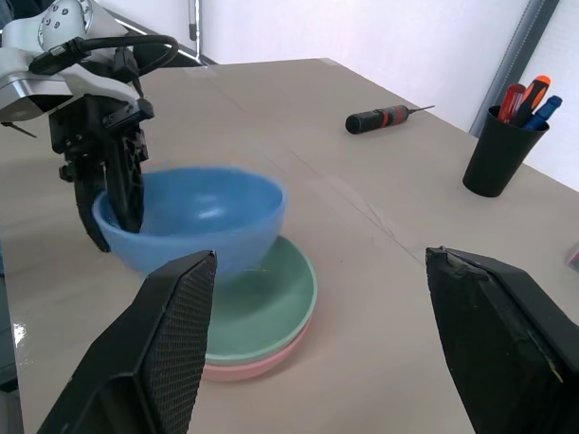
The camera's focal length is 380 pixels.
(1) Tell me how far into the scene the pink bowl near (255, 370) sits, measured from the camera.
Solution: Its depth is about 264 mm.
(2) Work out how far the surface at (569, 339) is from the blue bowl near (191, 222).
Solution: 306 mm
(3) how far away is the blue bowl near (191, 222) from the camera in this shot
Solution: Approximately 335 mm.
(4) I need to know which is nearer the camera, the surface at (569, 339) or the green bowl near (273, 298).
Solution: The surface at (569, 339) is closer.
(5) How far is the surface at (61, 333) from where the picture was taken?
Solution: Estimated at 307 mm.
(6) Please report the distance between the lens and the surface at (386, 135).
Solution: That's 676 mm.
